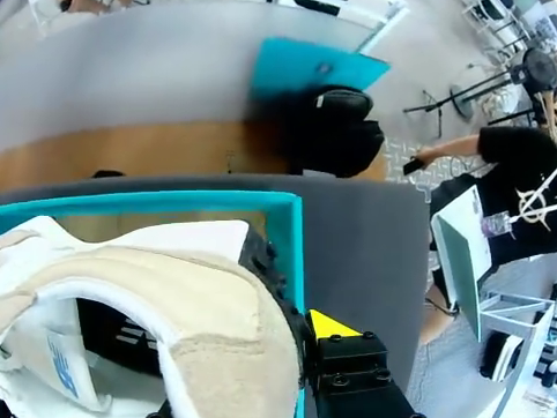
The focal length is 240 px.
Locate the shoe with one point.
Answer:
(155, 308)

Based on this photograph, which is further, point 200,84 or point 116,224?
point 200,84

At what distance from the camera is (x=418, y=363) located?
131.1 cm

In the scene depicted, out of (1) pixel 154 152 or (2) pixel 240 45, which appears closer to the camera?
(2) pixel 240 45

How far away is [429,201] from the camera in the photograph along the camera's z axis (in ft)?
1.384

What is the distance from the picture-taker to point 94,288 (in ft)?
0.199

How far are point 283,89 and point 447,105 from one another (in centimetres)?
159.3

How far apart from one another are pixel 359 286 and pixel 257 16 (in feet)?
2.091

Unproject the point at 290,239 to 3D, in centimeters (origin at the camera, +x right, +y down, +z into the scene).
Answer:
(1.1, 2.7, 21.7)

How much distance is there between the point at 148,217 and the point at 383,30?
942 mm

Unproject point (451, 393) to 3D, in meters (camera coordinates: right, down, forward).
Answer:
(1.704, 1.801, 1.407)

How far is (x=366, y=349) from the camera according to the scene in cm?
7.4

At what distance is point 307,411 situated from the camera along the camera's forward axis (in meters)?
0.335

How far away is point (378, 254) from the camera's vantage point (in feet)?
1.268

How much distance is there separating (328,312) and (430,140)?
1.598 metres

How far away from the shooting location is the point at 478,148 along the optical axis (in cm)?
73.9

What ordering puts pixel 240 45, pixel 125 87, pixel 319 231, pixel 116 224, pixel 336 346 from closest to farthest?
pixel 336 346 < pixel 116 224 < pixel 319 231 < pixel 240 45 < pixel 125 87

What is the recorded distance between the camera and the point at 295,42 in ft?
1.866
